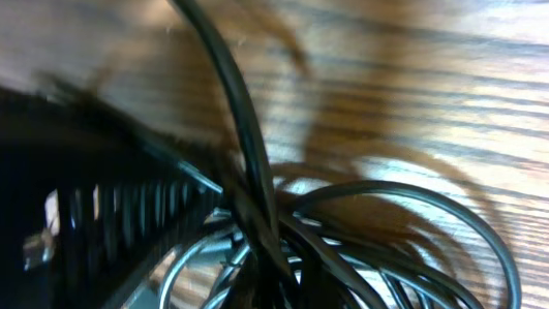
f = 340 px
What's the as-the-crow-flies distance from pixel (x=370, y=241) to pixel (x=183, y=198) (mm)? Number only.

66

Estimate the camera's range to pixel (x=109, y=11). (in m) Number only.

0.109

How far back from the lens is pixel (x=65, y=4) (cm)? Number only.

11.3

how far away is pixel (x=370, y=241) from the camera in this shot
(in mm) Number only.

118

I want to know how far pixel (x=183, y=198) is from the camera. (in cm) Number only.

10.5

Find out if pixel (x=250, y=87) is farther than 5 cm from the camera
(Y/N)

Y

